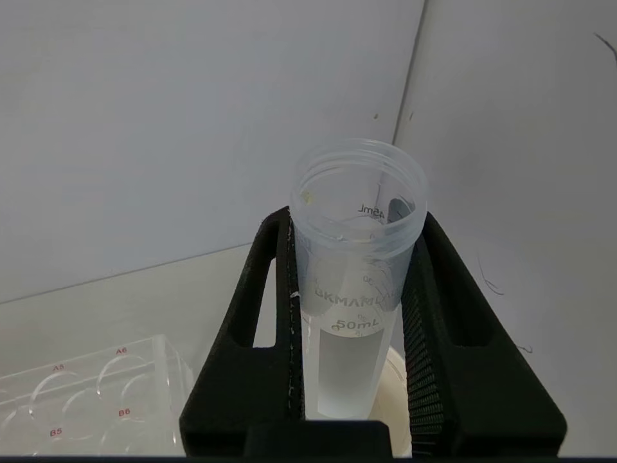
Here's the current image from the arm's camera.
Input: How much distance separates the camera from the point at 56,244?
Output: The depth is 31 cm.
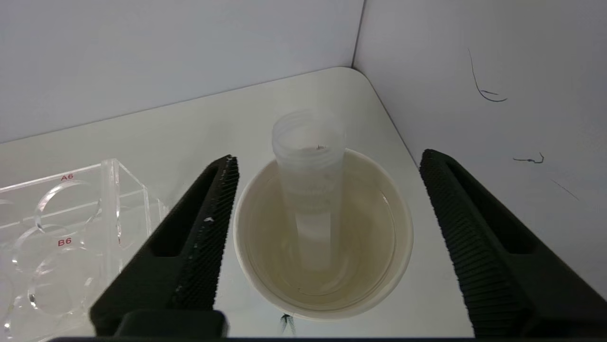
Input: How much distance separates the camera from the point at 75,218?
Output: The depth is 16 cm.
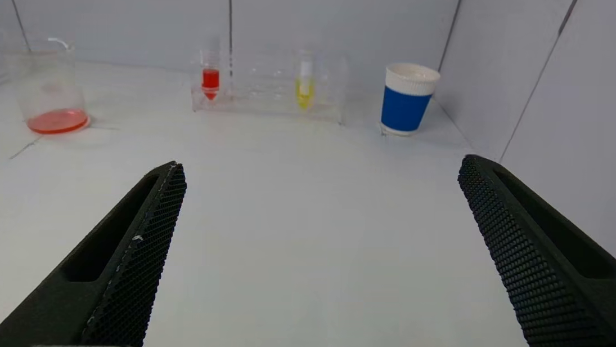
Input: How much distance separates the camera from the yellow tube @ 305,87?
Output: The depth is 56 cm.
